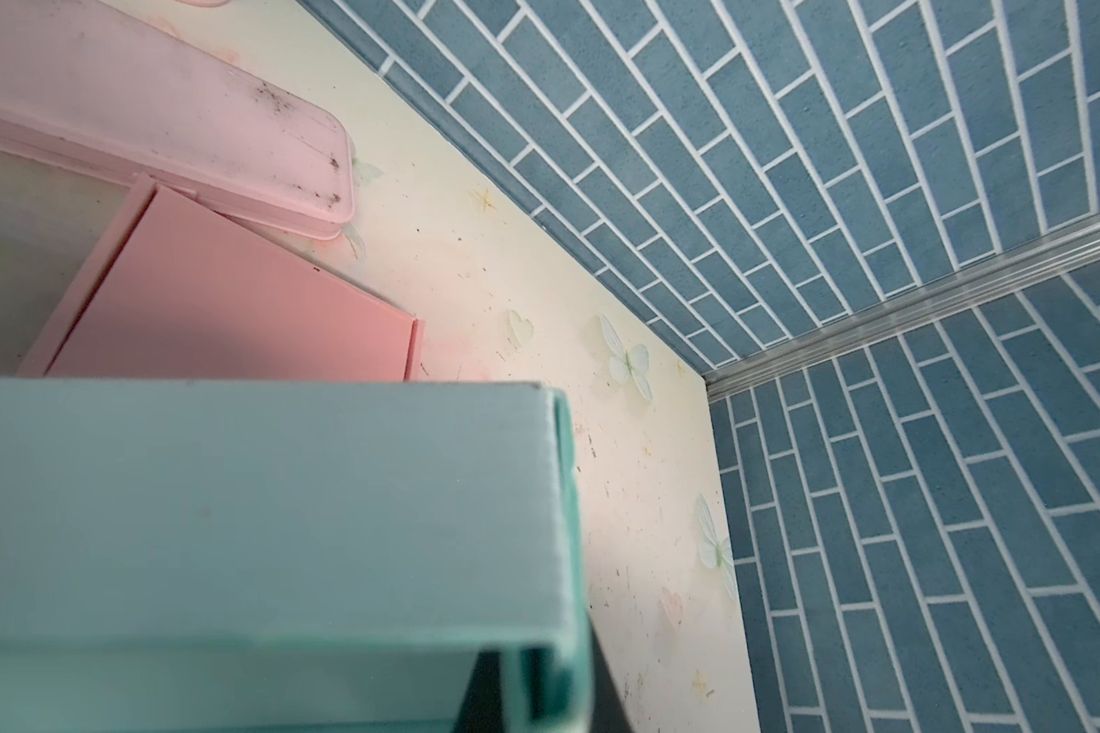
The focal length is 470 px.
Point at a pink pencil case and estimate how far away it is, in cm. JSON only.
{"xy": [0, 58], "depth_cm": 20.6}
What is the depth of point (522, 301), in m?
0.47
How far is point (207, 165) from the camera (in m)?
0.26
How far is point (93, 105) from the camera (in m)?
0.23
